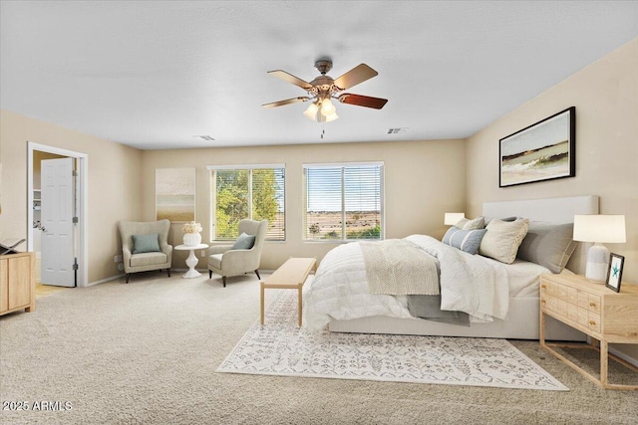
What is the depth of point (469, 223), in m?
3.71
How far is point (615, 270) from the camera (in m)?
2.05
